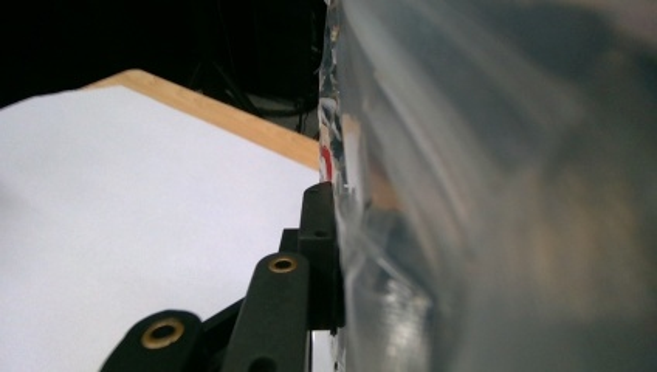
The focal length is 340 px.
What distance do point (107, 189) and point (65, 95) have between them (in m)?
0.274

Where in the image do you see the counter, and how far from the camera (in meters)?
[202,106], 0.560 meters

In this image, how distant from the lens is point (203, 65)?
1.471 m

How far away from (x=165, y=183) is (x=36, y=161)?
17.9 centimetres

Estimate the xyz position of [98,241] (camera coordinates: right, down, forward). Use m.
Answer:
(-0.237, 0.057, 0.345)

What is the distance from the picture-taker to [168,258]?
334 mm

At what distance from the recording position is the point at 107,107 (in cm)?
52.8

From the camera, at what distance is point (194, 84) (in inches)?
59.17

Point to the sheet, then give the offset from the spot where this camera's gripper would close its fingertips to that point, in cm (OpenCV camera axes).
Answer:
[116,210], offset (-24.6, 2.1, 26.5)

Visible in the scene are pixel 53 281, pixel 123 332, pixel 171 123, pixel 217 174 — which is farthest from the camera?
pixel 171 123

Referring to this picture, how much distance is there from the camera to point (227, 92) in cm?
158.7

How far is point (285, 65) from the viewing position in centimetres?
164.6

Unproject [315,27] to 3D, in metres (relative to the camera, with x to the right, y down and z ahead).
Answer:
(-0.059, -0.739, 1.564)

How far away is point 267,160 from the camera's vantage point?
449mm

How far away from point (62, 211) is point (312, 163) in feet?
0.958

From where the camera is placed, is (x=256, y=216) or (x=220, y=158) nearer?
(x=256, y=216)

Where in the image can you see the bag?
(496, 192)

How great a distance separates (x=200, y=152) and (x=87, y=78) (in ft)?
3.237

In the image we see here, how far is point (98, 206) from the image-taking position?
0.378 metres

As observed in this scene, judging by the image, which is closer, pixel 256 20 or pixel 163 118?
pixel 163 118
